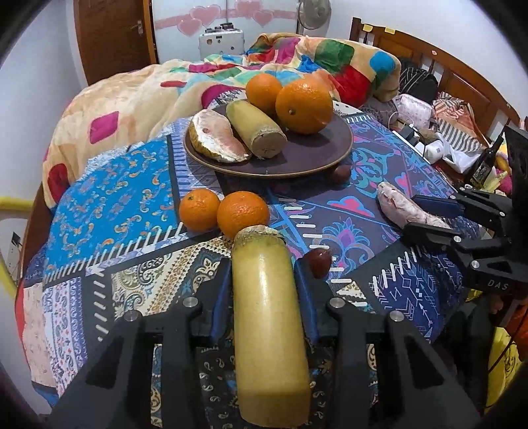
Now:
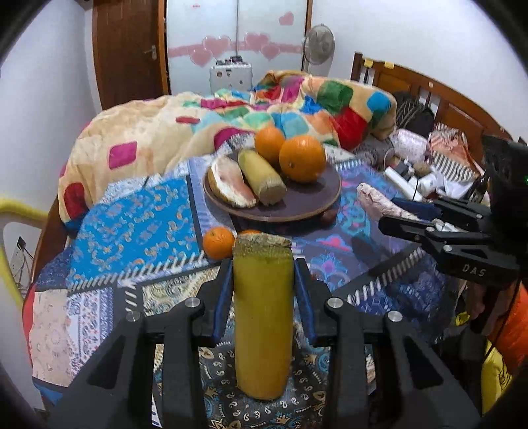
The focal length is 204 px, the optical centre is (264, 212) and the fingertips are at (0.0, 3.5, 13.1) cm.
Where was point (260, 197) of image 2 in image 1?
[254, 149]
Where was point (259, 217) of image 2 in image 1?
[252, 175]
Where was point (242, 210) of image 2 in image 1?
[230, 167]
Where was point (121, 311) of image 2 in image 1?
[90, 306]
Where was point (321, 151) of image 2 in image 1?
[328, 96]
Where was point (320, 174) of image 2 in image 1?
[327, 124]
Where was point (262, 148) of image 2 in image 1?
[255, 97]
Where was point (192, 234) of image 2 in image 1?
[169, 202]
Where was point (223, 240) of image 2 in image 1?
[204, 205]
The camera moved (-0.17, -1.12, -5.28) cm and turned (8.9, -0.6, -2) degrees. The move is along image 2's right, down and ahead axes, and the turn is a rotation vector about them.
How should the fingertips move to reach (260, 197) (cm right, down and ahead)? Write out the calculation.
Same point in image 1: (254, 149)
Lens distortion: too large to triangulate
Estimated depth ≈ 23.7 cm
Right of the camera = (x - centre x) · depth / focal length = (260 - 264) · 23.7 / 204 = -0.5 cm
Down from the camera = (y - centre y) · depth / focal length = (197 - 212) · 23.7 / 204 = -1.7 cm
Offset = (right, down, depth) - fingertips = (-0.5, -1.7, 23.7) - (0.0, 3.5, 13.1) = (-0.5, -5.2, 10.6) cm
Between the fingers? no
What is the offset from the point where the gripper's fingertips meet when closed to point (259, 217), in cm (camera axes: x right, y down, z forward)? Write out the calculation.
Same point in image 1: (252, 175)
Lens distortion: too large to triangulate
Estimated depth ≈ 21.3 cm
Right of the camera = (x - centre x) · depth / focal length = (259 - 264) · 21.3 / 204 = -0.5 cm
Down from the camera = (y - centre y) · depth / focal length = (217 - 212) · 21.3 / 204 = 0.5 cm
Offset = (right, down, depth) - fingertips = (-0.5, 0.5, 21.3) - (0.0, 3.5, 13.1) = (-0.5, -3.0, 8.2) cm
Between the fingers? no
